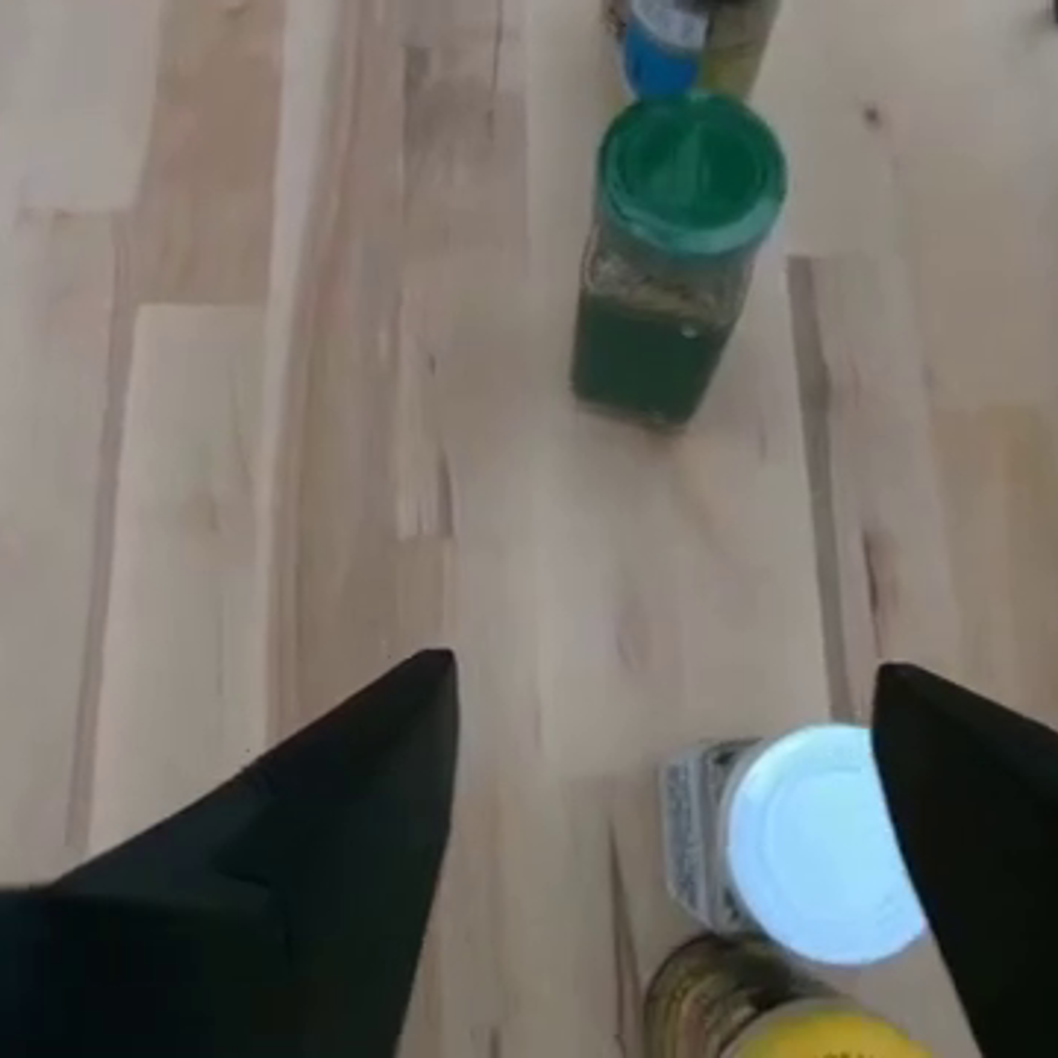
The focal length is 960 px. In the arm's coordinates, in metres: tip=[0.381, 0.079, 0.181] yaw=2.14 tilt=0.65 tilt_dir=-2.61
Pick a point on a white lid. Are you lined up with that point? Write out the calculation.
White lid: pixel (818, 865)
Where the gripper would land, going straight down: (601, 776)
Error right in the picture ≈ 0.037 m
Error up in the picture ≈ -0.021 m
Picture right, in the arm's axes = (cos(yaw), sin(yaw)) = (cos(2.14), sin(2.14)) = (-0.539, 0.842)
Picture up, in the arm's axes = (-sin(yaw), cos(yaw)) = (-0.842, -0.539)
Move = error right × picture right + error up × picture up = 0.037 × (-0.539, 0.842) + (-0.021) × (-0.842, -0.539) = (-0.002, 0.042) m
Goal = tip + move = (0.381, 0.079) + (-0.002, 0.042) = (0.379, 0.121) m
Length of the move = √((-0.002)² + 0.042²) = 0.042 m
Lined up (within 0.02 m)? 0.042 ≥ 0.02, so no
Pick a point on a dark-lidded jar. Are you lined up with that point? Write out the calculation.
Dark-lidded jar: pixel (692, 166)
Where the gripper would land, going straight down: (601, 776)
Error right in the picture ≈ 0.018 m
Error up in the picture ≈ 0.132 m
Picture right, in the arm's axes = (cos(yaw), sin(yaw)) = (cos(2.14), sin(2.14)) = (-0.539, 0.842)
Picture up, in the arm's axes = (-sin(yaw), cos(yaw)) = (-0.842, -0.539)
Move = error right × picture right + error up × picture up = 0.018 × (-0.539, 0.842) + 0.132 × (-0.842, -0.539) = (-0.121, -0.056) m
Goal = tip + move = (0.381, 0.079) + (-0.121, -0.056) = (0.260, 0.023) m
Length of the move = √((-0.121)² + (-0.056)²) = 0.133 m
Lined up (within 0.02 m)? 0.133 ≥ 0.02, so no
